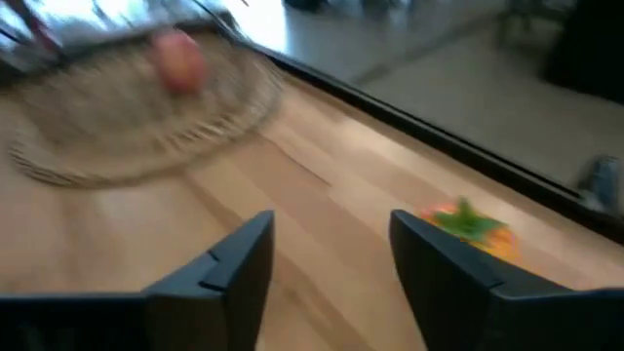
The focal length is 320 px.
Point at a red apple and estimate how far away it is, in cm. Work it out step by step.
Pixel: (178, 58)
Endpoints: (156, 69), (201, 54)
Apparent size = sqrt((201 - 156)**2 + (69 - 54)**2) = 47 px
Actual size ~ 5.5 cm
Depth = focal length * actual size / apparent size = 320 * 5.5 / 47 = 37.4 cm
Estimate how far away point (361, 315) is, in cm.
20.9
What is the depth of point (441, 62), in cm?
229.5
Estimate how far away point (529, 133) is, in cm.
178.1
